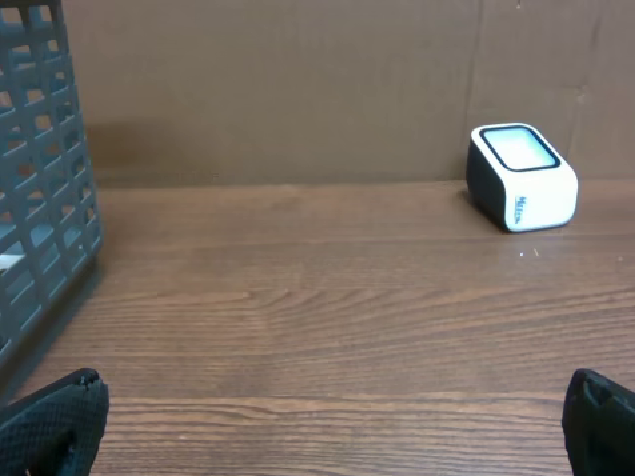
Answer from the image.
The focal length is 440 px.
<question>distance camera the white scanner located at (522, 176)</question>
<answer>Close to 0.465 metres.</answer>
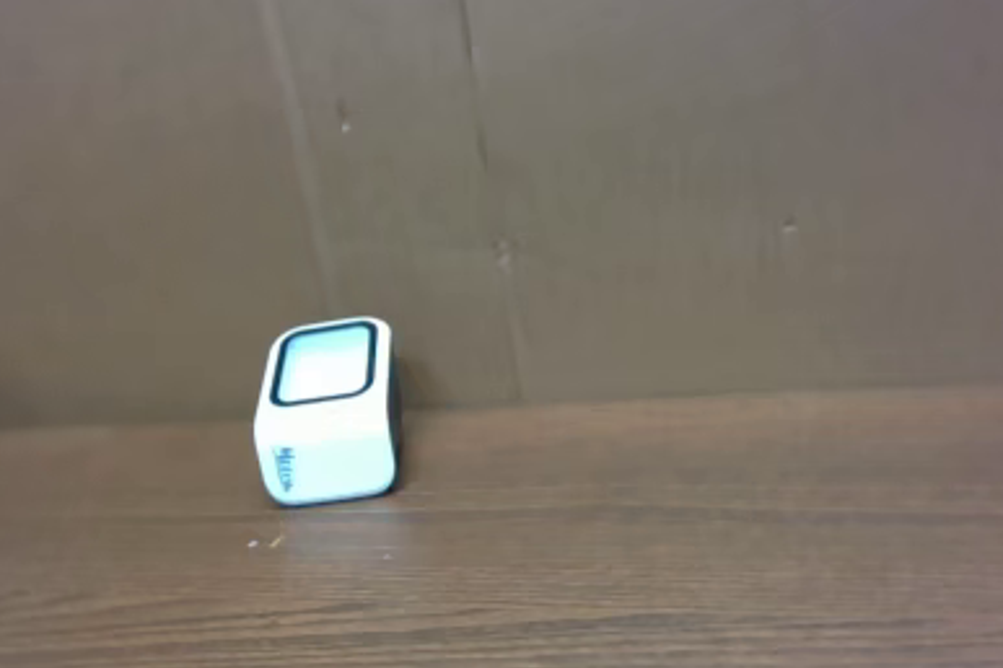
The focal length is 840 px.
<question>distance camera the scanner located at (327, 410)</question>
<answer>Close to 0.544 metres.</answer>
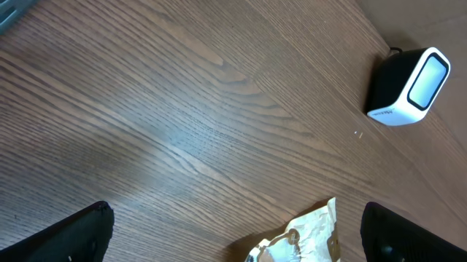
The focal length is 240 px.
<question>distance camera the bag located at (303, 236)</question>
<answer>Close to 0.347 metres.</answer>
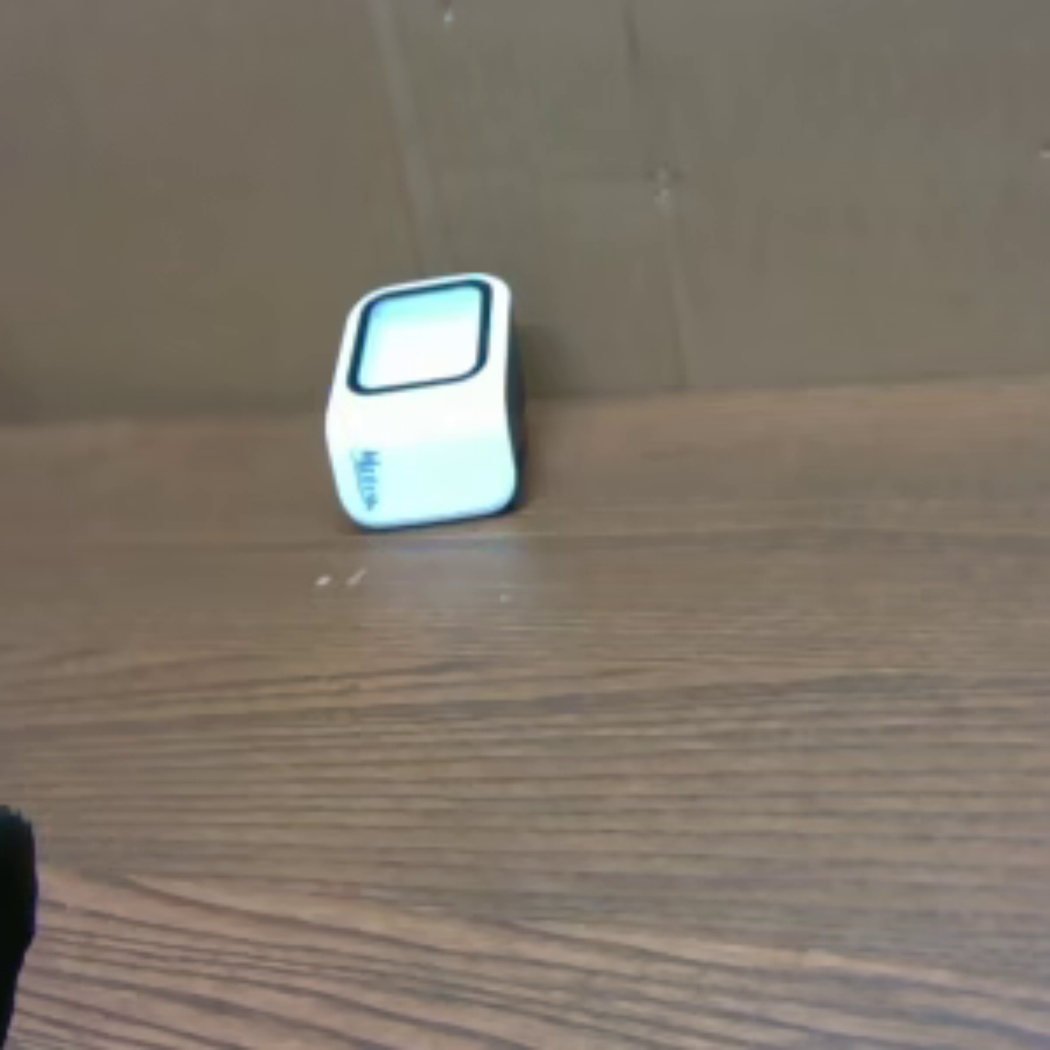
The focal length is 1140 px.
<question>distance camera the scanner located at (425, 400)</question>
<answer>Close to 0.544 metres.</answer>
